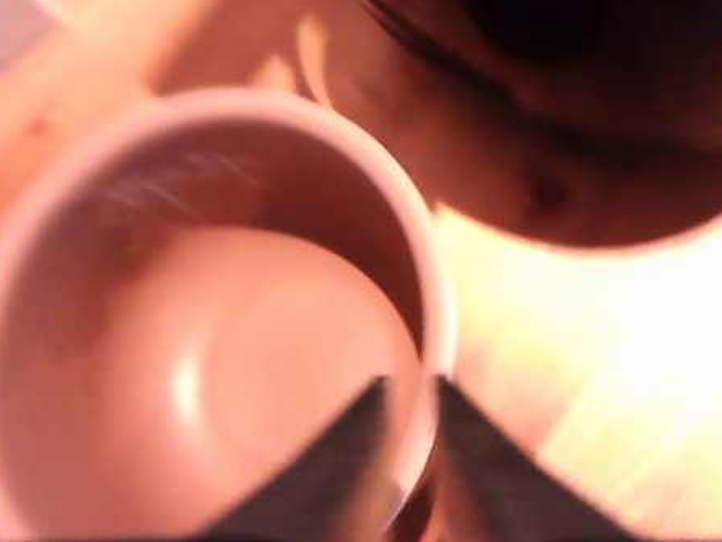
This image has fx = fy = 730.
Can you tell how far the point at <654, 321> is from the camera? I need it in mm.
325 mm
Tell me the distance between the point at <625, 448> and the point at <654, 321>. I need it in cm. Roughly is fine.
6 cm
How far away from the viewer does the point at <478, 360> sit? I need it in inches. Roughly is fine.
14 in
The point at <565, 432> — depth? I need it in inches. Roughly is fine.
13 in
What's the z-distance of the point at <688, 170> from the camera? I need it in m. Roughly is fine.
0.33 m
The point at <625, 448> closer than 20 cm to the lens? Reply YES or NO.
NO
